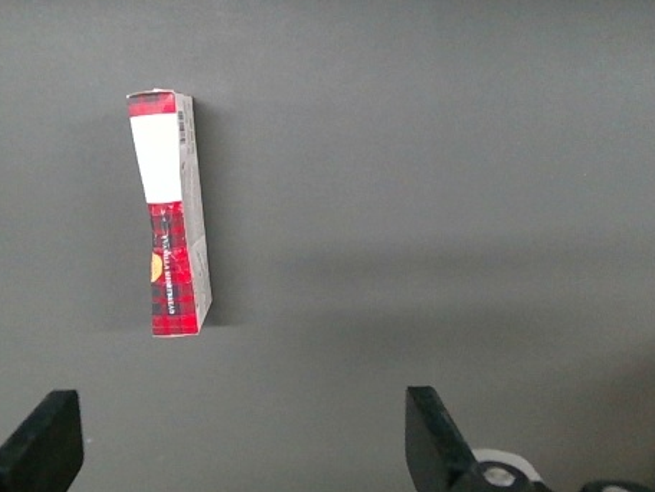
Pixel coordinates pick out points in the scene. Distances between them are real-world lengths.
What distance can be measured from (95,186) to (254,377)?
0.248 metres

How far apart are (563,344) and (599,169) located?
179mm

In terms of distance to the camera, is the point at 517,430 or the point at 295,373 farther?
the point at 517,430

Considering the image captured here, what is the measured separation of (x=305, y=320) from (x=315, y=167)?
0.502 feet

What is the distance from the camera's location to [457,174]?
21.26 inches

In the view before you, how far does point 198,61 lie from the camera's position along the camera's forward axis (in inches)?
19.47

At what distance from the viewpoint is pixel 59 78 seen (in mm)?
486

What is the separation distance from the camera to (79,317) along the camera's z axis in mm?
542

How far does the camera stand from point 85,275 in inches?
20.99

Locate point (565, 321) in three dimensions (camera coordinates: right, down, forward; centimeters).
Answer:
(23.8, 7.5, 58.7)

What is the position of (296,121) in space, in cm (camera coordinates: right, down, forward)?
(-2.9, -11.6, 51.5)

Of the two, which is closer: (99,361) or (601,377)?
(99,361)

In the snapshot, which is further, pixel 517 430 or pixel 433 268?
pixel 517 430

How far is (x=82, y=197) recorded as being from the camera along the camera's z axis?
0.515m

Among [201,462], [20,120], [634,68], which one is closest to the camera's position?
[20,120]

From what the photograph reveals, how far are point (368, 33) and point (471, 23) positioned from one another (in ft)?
0.309

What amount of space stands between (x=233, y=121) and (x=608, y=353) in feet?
1.455

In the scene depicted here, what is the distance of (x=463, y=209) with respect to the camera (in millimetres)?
549

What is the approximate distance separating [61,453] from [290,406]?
476 mm

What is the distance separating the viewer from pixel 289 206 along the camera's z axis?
53.4 cm

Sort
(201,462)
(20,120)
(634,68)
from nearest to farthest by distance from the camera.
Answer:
(20,120), (634,68), (201,462)

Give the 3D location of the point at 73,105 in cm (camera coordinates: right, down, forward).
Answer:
(-23.6, -13.0, 49.3)

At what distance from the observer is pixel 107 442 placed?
1.906 ft
